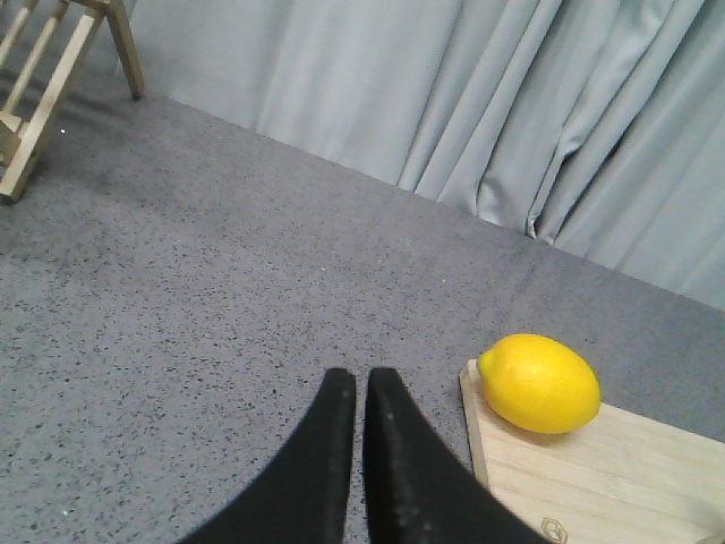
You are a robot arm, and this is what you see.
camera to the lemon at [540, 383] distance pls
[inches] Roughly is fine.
15 in

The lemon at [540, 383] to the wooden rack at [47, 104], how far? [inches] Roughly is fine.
16 in

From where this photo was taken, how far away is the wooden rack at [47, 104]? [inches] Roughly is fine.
17 in

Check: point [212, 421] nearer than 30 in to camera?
yes

